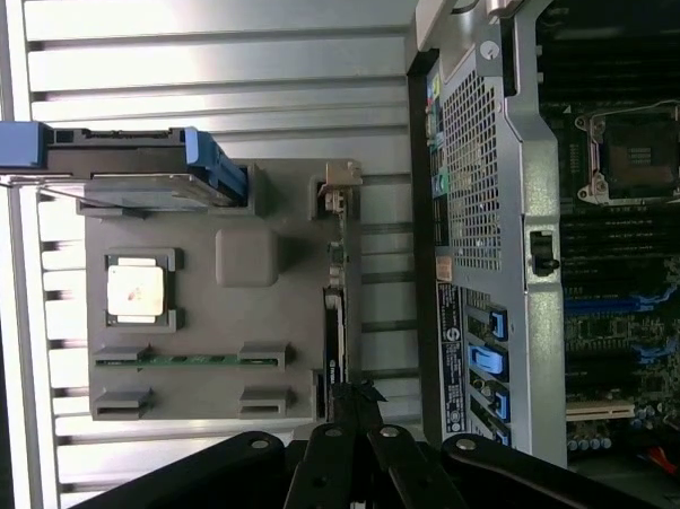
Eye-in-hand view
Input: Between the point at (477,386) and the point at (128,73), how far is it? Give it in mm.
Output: About 371mm.
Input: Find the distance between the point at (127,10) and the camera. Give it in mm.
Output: About 355mm.
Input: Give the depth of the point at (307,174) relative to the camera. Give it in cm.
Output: About 35.5cm.
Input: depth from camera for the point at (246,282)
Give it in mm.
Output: About 215mm.
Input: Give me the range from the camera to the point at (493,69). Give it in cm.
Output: About 21.0cm.
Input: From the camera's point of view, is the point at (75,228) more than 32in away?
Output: Nope.
